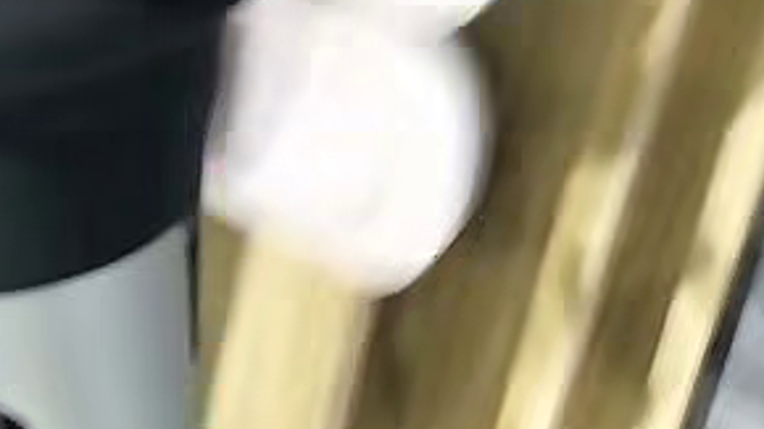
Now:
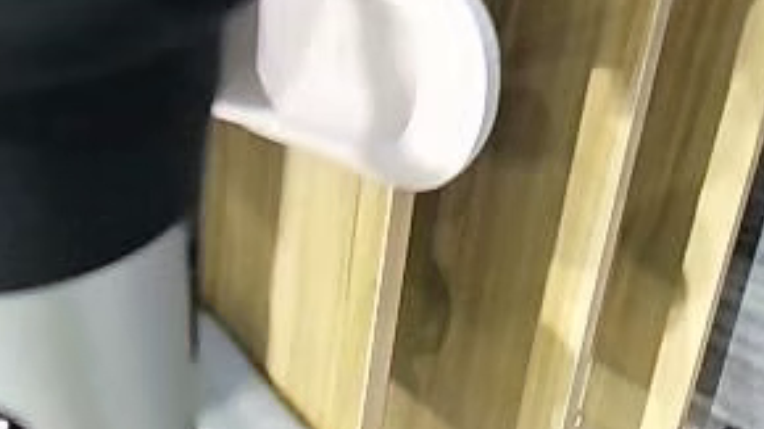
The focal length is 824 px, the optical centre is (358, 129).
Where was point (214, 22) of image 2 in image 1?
on the gripper
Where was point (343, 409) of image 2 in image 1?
out of view
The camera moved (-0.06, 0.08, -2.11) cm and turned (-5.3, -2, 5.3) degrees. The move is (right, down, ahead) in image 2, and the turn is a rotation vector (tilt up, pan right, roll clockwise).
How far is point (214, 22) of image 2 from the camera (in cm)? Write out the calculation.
In image 1: it moves with the camera, so can't triangulate
Depth by eye ≈ 7.8 cm
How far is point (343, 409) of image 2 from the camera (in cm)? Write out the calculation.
In image 1: out of view, so can't triangulate
Depth by eye ≈ 40.4 cm
